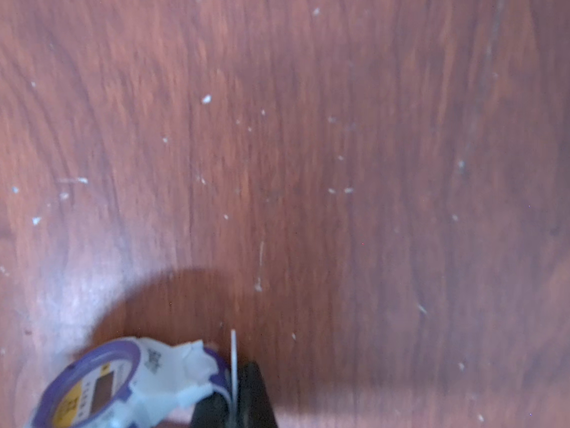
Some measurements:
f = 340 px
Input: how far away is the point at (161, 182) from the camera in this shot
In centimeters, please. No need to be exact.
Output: Looks like 8 cm.
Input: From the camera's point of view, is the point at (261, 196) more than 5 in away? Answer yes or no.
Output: no
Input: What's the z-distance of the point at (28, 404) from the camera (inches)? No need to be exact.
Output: Estimated at 4 in.
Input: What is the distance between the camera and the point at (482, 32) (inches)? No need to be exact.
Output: 3 in, roughly.
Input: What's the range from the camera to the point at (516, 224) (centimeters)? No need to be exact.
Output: It's roughly 9 cm from the lens.
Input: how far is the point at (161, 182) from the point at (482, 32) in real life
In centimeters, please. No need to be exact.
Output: 8 cm
